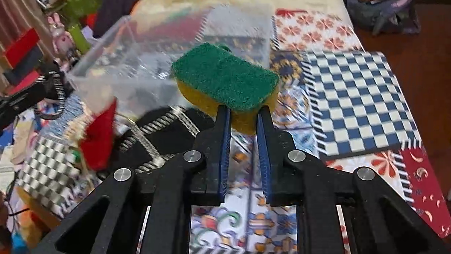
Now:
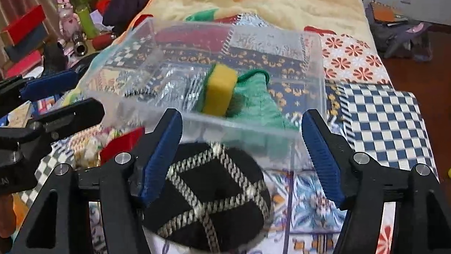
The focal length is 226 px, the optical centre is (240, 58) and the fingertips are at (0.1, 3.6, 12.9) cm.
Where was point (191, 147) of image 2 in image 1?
[156, 112]
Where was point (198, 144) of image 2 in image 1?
[161, 109]
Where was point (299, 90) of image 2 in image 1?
[261, 61]
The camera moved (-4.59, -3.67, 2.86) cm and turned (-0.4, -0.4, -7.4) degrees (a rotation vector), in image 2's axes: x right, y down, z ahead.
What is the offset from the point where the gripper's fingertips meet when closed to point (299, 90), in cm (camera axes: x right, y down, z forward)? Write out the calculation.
In image 1: (261, 61)
Lens distortion: small
With the camera's turn undone = (261, 61) rotated by (0.4, 0.4, 7.4) degrees = (262, 62)
Parallax in x = 262 - 299 = -37 px
Pixels from centre = 262 - 240 = 22 px
Depth = (focal length × move right - pixels from centre × move ahead) / parallax = (226 × (-4.59) - 22 × 2.86) / (-37) = (-1037.34 - 62.92) / (-37) = -1100.26 / (-37) = 29.7 cm
Right of the camera ≈ 8.0 cm
Down from the camera ≈ 4.3 cm
Offset = (right, down, depth) - fingertips = (8.0, 4.3, 29.7) - (0.1, 3.6, 12.9) = (7.9, 0.7, 16.8) cm
Between the fingers? no
